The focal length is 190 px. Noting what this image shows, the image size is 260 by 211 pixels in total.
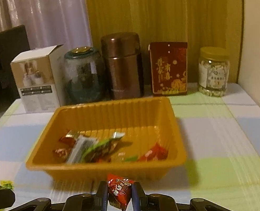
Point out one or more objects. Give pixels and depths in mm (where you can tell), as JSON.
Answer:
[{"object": "orange plastic tray", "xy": [114, 112], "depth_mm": 460}, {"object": "red wrapped snack", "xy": [118, 189], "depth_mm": 125}, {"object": "yellow candy", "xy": [6, 184]}]

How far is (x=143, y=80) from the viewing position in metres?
0.634

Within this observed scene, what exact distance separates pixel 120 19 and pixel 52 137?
0.401 meters

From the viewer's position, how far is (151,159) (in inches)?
13.34

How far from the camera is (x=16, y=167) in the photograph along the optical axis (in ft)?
1.229

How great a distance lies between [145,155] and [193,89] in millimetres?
359

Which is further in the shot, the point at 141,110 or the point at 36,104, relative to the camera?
the point at 36,104

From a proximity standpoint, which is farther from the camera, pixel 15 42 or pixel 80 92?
pixel 15 42

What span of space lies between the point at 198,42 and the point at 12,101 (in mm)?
789

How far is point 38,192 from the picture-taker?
1.039ft

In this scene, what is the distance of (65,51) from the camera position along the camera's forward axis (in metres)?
0.600

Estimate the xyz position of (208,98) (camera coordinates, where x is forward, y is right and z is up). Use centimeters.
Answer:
(56.6, 23.6, 2.7)

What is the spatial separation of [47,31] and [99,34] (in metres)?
0.997

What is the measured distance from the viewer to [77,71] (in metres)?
0.532

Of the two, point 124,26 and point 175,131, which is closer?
point 175,131

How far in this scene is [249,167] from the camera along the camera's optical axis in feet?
1.068

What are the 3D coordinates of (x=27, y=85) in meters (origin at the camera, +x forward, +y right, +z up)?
(0.533, -0.303, 0.069)

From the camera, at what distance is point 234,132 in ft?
1.387
